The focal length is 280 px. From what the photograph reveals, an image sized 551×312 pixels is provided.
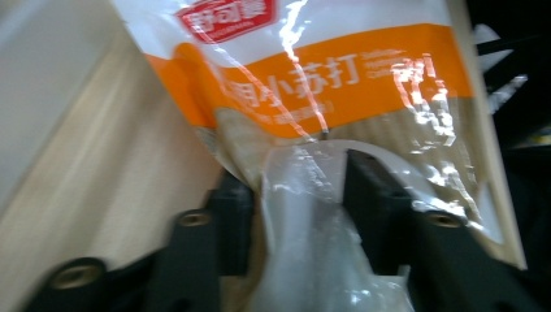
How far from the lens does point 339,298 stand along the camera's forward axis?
0.09m

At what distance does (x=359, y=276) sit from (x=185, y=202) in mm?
69

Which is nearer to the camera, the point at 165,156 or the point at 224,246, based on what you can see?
the point at 224,246

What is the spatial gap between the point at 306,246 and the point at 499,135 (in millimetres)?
422

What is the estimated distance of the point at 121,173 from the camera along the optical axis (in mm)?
110

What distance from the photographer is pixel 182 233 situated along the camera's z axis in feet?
0.20

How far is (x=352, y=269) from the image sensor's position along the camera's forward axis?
0.09 m

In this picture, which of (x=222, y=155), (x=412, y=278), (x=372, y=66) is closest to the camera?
(x=412, y=278)

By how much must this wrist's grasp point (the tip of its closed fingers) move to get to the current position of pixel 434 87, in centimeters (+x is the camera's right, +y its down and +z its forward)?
(5.7, -3.6, 0.4)

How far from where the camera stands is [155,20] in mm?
93

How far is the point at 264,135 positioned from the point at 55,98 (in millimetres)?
85

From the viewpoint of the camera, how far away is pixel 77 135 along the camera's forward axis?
0.11 metres

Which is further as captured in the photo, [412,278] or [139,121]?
[139,121]

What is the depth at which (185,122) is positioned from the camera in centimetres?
12.8

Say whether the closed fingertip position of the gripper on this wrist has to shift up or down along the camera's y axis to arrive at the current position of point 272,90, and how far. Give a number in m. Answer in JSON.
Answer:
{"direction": "up", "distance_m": 0.030}

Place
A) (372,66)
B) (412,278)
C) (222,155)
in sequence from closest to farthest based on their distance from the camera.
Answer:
(412,278) → (222,155) → (372,66)

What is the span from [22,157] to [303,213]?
0.318 ft

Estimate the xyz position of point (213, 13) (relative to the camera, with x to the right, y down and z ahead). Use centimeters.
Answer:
(-2.6, -6.0, 11.9)

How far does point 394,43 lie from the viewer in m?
0.12

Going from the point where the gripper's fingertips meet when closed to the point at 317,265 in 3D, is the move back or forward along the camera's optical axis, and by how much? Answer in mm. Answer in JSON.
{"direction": "back", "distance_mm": 27}

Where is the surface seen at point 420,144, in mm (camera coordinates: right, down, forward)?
(53, -4, 103)

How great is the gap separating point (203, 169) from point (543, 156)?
0.36 metres

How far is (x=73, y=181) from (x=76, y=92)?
0.132 feet

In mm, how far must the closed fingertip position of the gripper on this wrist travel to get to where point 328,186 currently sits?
20

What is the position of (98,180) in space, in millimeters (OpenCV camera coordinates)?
(-67, 9, 106)

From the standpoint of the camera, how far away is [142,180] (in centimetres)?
11.1
